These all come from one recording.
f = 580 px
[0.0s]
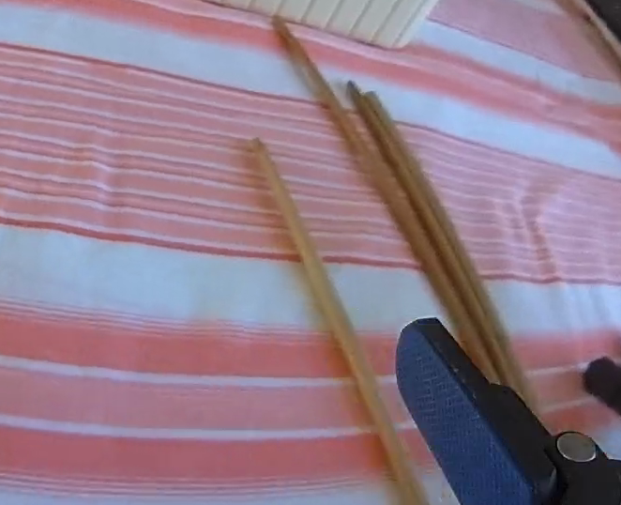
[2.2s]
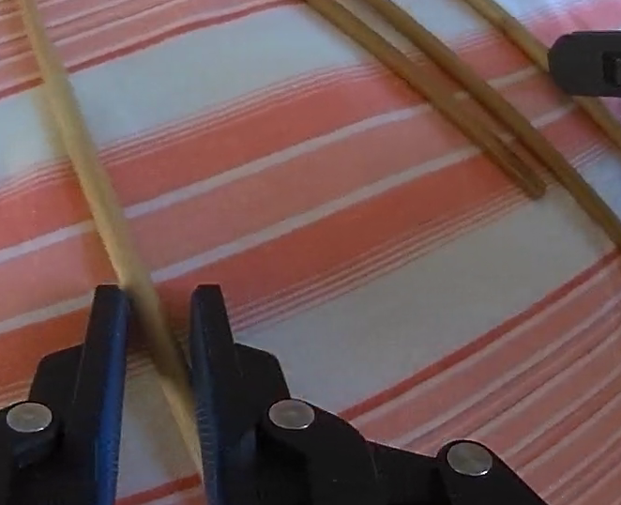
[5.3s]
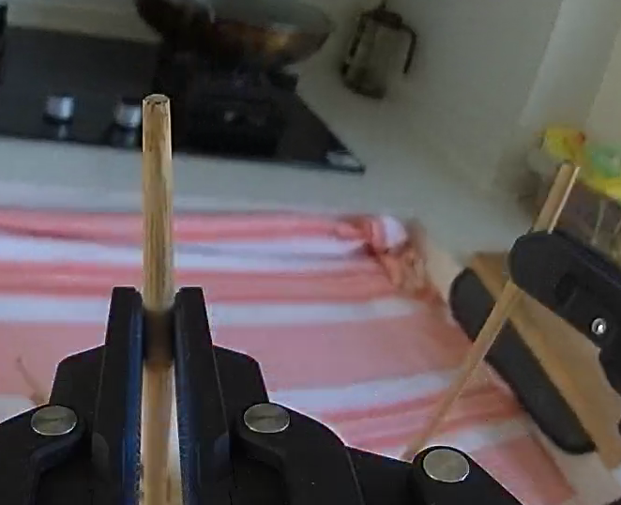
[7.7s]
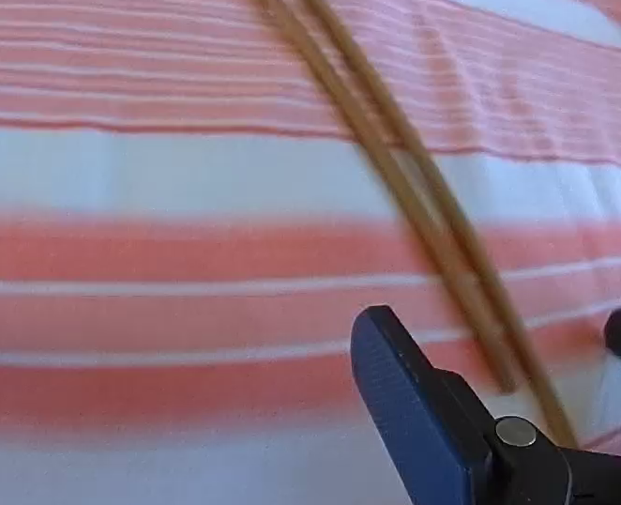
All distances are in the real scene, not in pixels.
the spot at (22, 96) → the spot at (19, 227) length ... 0.040 meters.
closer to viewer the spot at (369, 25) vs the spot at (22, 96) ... The spot at (22, 96).
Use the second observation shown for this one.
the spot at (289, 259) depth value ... 0.136 meters.
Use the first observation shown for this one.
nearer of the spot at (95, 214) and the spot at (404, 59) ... The spot at (95, 214).
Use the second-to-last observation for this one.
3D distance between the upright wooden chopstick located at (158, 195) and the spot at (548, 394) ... 0.532 meters.
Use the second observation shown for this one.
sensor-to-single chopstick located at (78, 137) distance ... 0.133 meters.
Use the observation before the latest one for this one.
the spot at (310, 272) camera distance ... 0.664 meters.
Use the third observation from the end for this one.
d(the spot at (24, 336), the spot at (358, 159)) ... 0.092 meters.
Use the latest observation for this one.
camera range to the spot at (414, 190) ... 0.180 meters.
